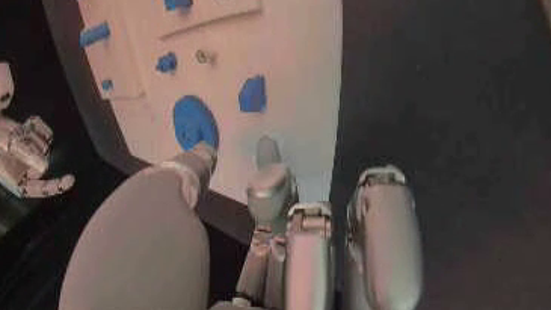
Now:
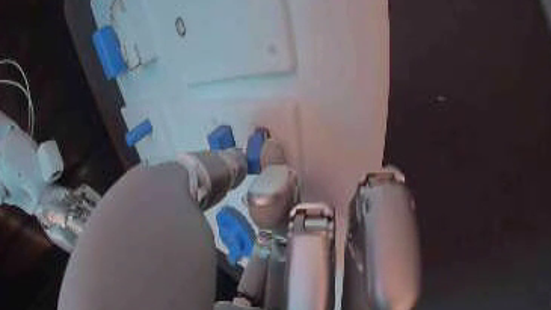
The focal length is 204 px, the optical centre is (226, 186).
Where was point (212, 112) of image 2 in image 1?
out of view
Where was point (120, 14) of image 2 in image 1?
out of view
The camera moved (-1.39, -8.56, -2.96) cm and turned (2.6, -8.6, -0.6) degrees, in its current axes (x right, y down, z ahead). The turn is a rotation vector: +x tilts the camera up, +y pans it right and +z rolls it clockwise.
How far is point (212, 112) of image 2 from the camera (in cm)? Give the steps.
Match in image 1: out of view, so can't triangulate
Depth by eye ≈ 17.2 cm
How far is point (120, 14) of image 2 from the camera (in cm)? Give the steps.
Match in image 1: out of view, so can't triangulate
Depth by eye ≈ 17.4 cm
